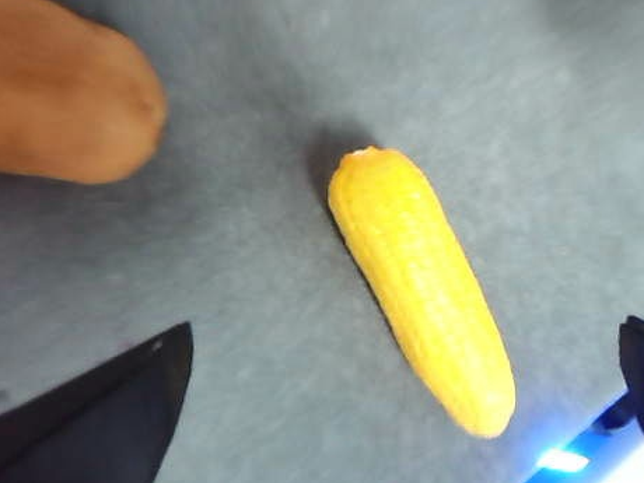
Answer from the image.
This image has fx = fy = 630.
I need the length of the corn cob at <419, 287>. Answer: Approximately 135 millimeters
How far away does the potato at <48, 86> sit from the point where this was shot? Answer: Approximately 198 millimeters
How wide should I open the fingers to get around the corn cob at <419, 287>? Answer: Approximately 41 millimeters
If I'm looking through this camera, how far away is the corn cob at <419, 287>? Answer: Approximately 255 millimeters
